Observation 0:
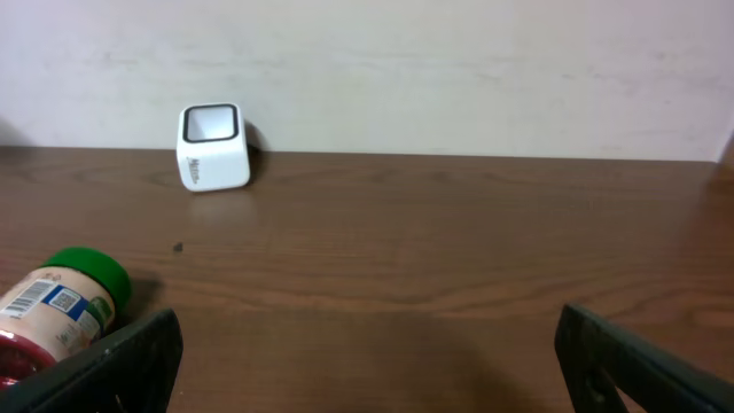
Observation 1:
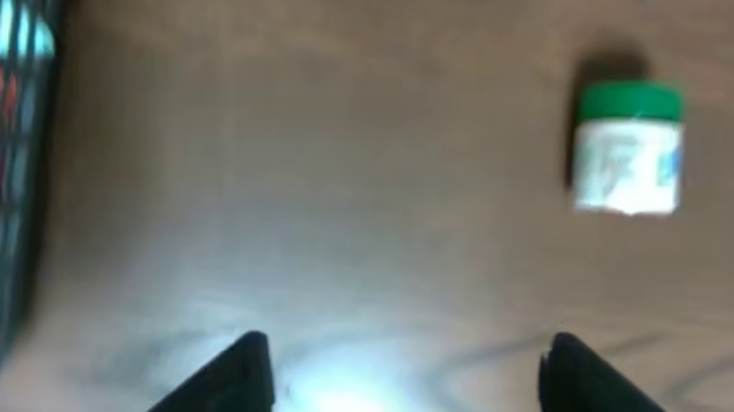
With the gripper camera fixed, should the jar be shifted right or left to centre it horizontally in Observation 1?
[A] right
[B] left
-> B
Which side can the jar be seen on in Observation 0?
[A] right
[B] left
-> B
